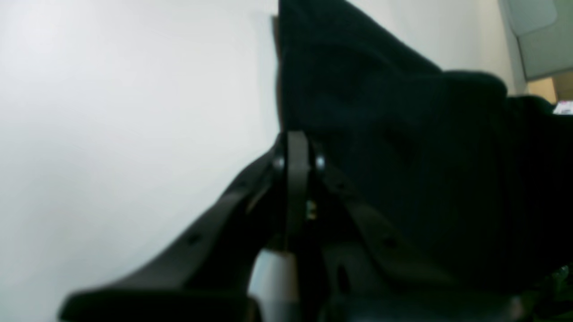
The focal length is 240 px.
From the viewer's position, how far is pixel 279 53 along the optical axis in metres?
0.133

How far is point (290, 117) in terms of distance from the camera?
0.419 feet

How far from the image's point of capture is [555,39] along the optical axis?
46.3 centimetres

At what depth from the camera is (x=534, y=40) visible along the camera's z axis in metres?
0.483

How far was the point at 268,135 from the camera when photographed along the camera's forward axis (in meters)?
0.125

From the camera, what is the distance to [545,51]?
0.476m

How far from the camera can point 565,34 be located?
45.3cm
